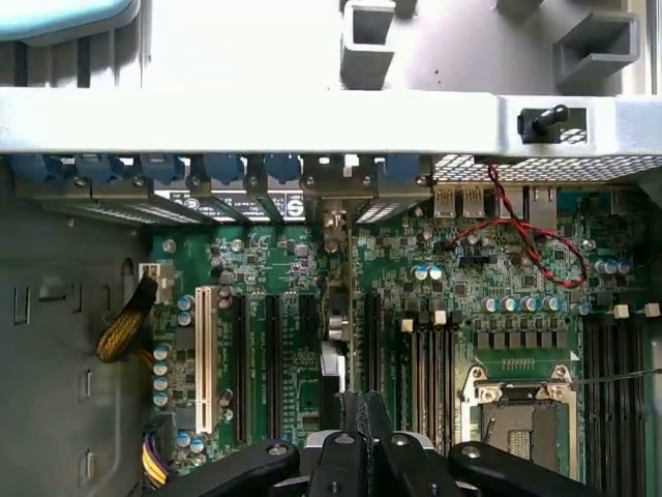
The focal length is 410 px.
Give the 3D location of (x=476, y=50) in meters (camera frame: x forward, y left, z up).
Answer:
(0.281, -0.102, 0.141)

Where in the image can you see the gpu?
(332, 321)

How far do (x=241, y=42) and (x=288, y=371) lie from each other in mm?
220

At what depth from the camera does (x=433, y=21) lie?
28.0 centimetres

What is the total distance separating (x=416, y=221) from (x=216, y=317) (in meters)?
0.140

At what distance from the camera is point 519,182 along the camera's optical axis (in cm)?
22.9

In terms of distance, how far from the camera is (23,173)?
13.5cm

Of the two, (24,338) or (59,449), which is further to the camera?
(59,449)

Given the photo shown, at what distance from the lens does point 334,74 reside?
0.905 ft

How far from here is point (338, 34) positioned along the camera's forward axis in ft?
0.905

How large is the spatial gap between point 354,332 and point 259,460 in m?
0.172

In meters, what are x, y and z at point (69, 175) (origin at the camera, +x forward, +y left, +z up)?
(0.143, 0.092, 0.028)

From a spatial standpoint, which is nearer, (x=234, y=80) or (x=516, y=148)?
(x=516, y=148)

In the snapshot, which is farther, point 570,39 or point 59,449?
point 570,39

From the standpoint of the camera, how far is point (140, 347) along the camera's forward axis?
240 millimetres

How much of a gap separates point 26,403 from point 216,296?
111 millimetres

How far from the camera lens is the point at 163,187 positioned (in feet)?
0.490

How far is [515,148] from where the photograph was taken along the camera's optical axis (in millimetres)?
111
